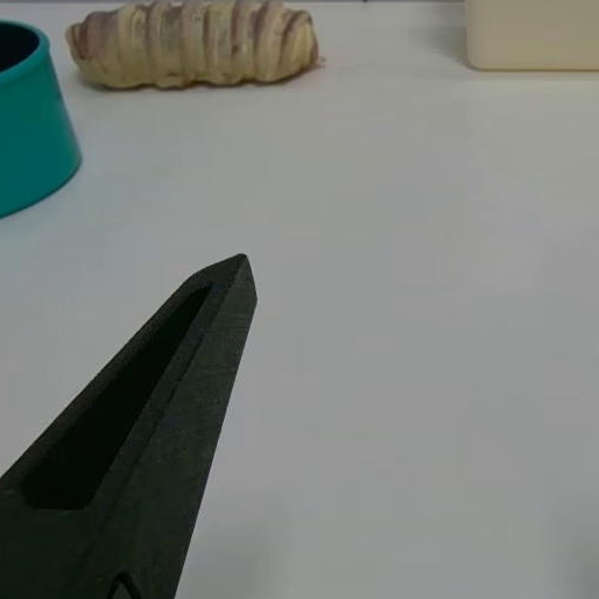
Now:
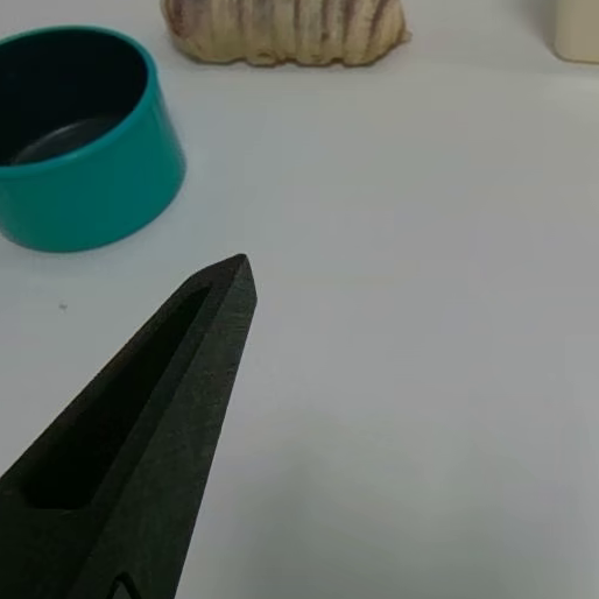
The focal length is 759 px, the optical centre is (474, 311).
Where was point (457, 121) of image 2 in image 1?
[373, 119]
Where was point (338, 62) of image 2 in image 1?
[250, 81]
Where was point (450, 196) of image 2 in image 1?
[367, 170]
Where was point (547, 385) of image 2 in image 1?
[482, 309]
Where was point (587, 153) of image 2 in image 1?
[508, 133]
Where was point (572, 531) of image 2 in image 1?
[525, 438]
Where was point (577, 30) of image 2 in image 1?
[487, 35]
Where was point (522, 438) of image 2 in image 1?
[457, 356]
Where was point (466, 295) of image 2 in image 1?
[387, 242]
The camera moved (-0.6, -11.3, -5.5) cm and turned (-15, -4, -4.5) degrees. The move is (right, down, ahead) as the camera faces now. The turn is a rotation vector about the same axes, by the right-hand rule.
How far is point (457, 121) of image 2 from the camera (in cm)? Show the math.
Match in image 1: (373, 119)
Lens distortion: small
Without the rotation = (373, 119) rotated by (15, 4, 4.5) degrees = (444, -117)
Disparity in y = -117 - 121 = -238 px
Pixels from centre = -117 - 311 = -428 px
Depth = (focal length * move down - pixels from centre * move ahead) / disparity = (759 * (-11.3) - (-428) * (-5.5)) / (-238) = (-8576.7 - 2354) / (-238) = -10930.7 / (-238) = 45.9 cm
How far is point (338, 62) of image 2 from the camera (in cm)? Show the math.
Match in image 1: (250, 81)
Lens distortion: small
Without the rotation = (250, 81) rotated by (15, 4, 4.5) degrees = (311, -171)
Disparity in y = -171 - 62 = -233 px
Pixels from centre = -171 - 311 = -482 px
Depth = (focal length * move down - pixels from centre * move ahead) / disparity = (759 * (-11.3) - (-482) * (-5.5)) / (-233) = (-8576.7 - 2651) / (-233) = -11227.7 / (-233) = 48.2 cm
